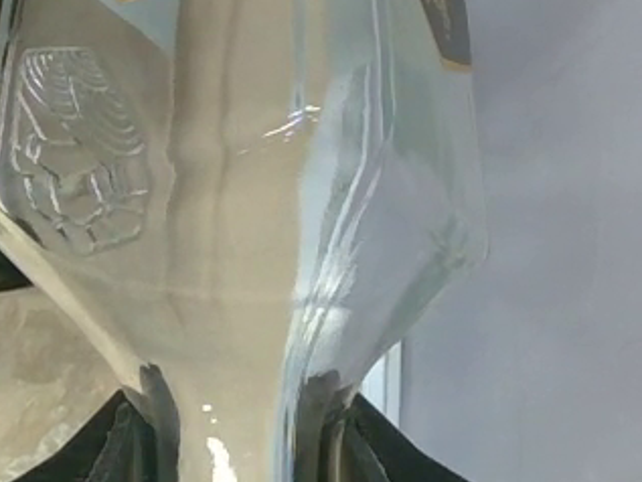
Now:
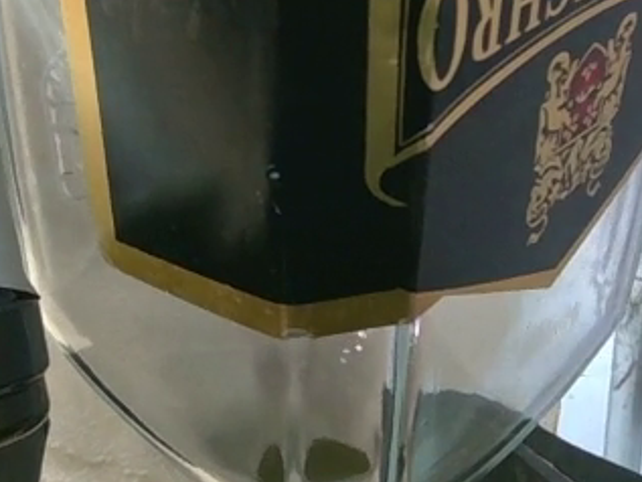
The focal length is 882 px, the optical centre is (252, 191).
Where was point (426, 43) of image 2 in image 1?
moved
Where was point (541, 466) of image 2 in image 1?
on the gripper
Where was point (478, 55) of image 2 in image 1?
moved
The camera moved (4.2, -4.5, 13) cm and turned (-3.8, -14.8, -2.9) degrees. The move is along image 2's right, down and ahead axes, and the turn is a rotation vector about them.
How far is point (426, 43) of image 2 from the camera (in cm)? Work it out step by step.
Match in image 1: it moved, so can't triangulate
Depth by eye ≈ 6.1 cm
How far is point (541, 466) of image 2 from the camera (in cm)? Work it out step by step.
Match in image 1: it moves with the camera, so can't triangulate
Depth by eye ≈ 9.9 cm
